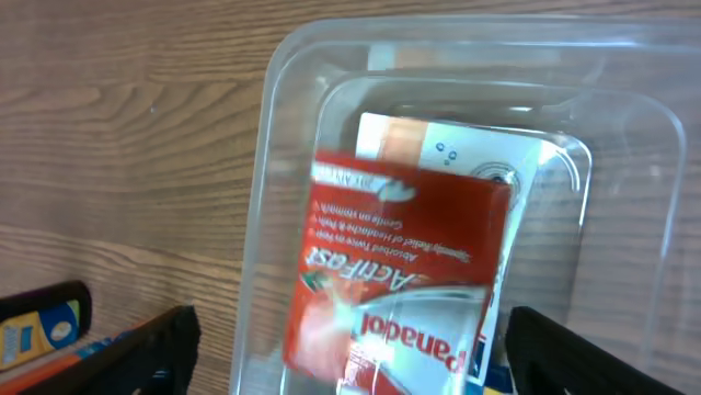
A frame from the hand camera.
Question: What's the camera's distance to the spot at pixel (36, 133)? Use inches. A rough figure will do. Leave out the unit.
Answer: 12

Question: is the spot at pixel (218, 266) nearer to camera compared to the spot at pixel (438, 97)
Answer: no

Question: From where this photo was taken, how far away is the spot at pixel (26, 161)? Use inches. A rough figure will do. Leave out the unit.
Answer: 12

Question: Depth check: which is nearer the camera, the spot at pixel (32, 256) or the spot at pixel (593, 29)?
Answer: spot at pixel (593, 29)

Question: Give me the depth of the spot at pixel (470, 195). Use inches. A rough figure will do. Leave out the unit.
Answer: 6

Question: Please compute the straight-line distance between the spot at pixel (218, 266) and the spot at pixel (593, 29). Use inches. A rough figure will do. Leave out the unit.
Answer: 10

